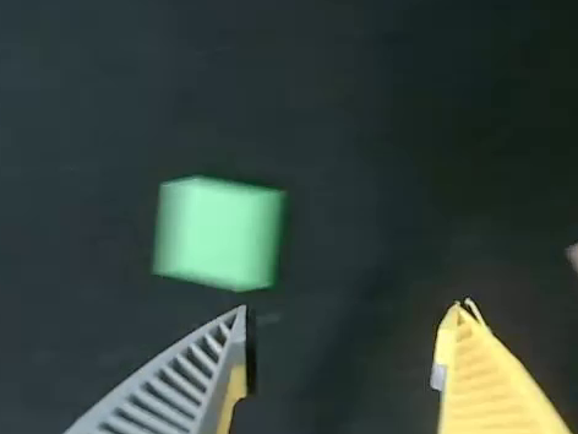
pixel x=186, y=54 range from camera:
19.5 cm
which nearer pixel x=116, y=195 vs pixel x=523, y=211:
Pixel x=523, y=211
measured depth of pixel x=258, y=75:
19.0 cm
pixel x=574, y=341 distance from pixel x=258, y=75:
13.3 cm
